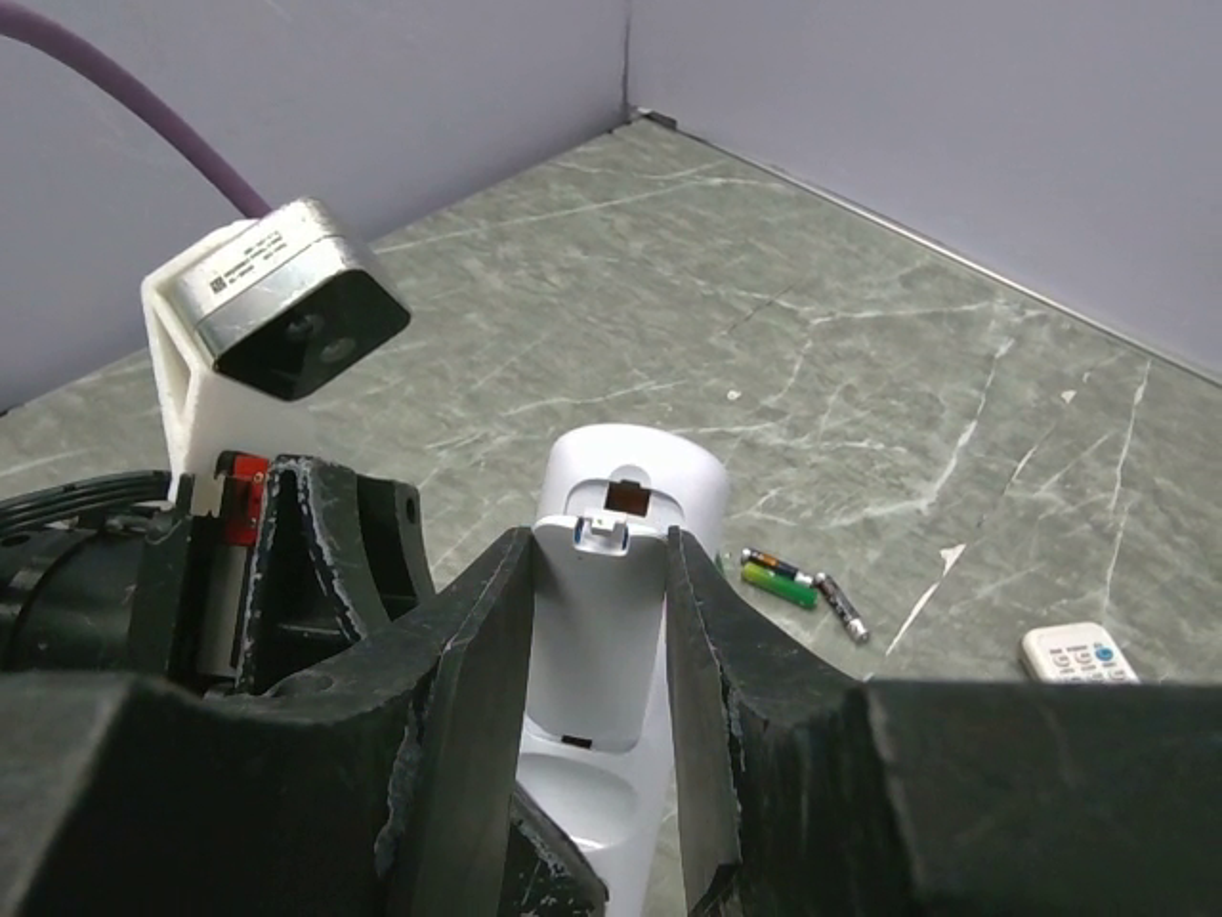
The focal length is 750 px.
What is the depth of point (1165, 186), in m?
0.553
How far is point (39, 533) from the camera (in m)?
0.170
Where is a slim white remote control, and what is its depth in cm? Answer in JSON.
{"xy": [1066, 654], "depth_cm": 38.6}
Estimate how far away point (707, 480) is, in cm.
18.4
